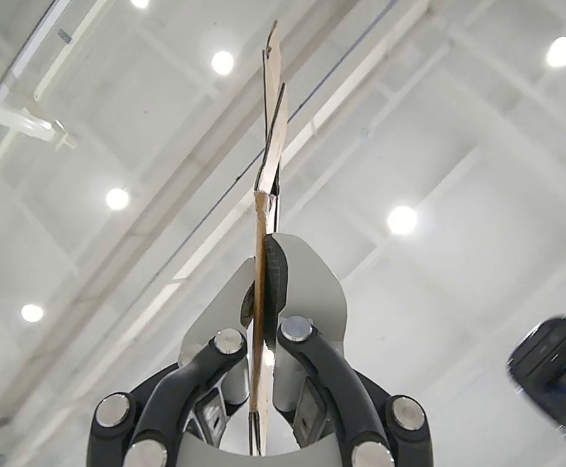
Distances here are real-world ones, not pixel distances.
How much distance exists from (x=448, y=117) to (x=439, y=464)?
3.358 meters

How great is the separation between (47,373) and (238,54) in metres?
4.468

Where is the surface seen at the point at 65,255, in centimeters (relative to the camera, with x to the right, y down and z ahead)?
(-251.8, 26.0, 340.1)

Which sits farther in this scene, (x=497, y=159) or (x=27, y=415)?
(x=27, y=415)

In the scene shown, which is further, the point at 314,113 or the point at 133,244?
the point at 133,244

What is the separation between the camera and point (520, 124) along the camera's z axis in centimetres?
282.1

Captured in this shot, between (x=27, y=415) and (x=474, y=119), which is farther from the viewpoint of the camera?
(x=27, y=415)

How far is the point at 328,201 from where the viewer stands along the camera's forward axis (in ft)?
10.402

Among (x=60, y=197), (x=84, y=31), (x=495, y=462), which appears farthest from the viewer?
(x=60, y=197)

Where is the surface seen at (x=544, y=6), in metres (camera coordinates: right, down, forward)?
(2.500, -2.183, 2.809)

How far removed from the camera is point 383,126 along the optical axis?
3.106 meters

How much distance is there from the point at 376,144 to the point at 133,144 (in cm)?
255.6

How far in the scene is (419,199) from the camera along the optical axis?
2.977 metres

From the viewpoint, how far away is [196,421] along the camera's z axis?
68mm

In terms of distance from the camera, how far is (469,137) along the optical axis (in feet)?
9.581

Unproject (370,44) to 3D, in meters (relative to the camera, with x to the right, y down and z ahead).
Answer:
(0.754, -1.672, 2.753)

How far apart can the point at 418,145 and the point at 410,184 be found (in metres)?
0.390

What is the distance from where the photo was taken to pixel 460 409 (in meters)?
2.733

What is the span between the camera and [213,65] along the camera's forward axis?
3.187 m

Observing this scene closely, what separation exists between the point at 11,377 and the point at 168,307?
2238 mm

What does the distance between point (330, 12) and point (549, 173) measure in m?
2.524

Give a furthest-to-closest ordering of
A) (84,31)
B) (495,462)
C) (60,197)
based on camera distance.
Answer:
(60,197) > (84,31) > (495,462)

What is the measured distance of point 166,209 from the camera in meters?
3.135
